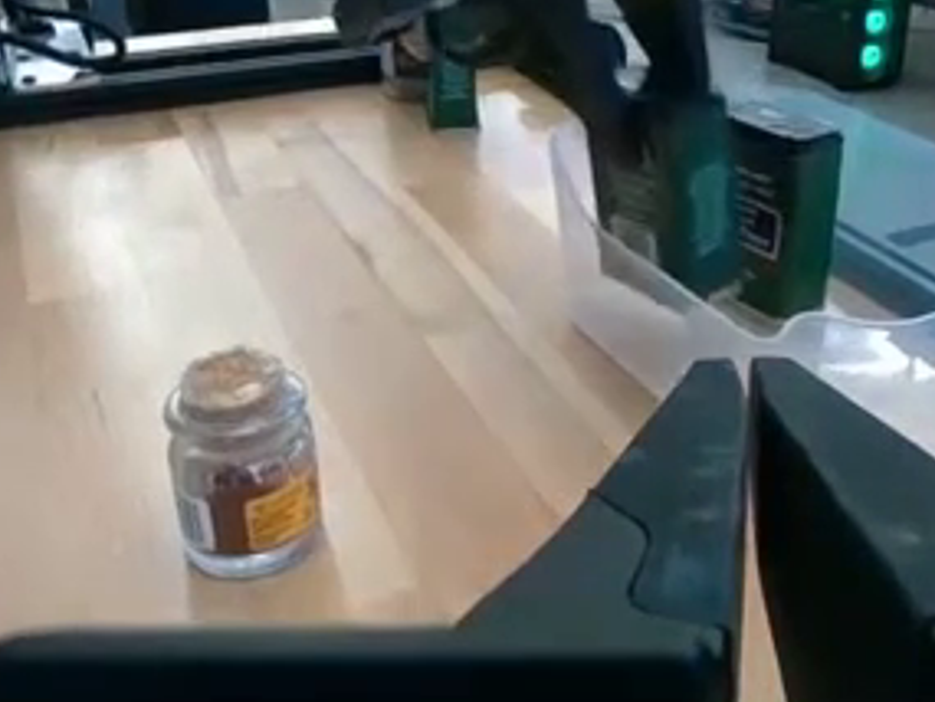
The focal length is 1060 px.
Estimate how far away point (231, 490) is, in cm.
30.0
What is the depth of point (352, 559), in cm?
32.2
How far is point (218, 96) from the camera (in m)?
0.72
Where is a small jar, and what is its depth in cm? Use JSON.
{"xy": [241, 401], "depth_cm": 29.7}
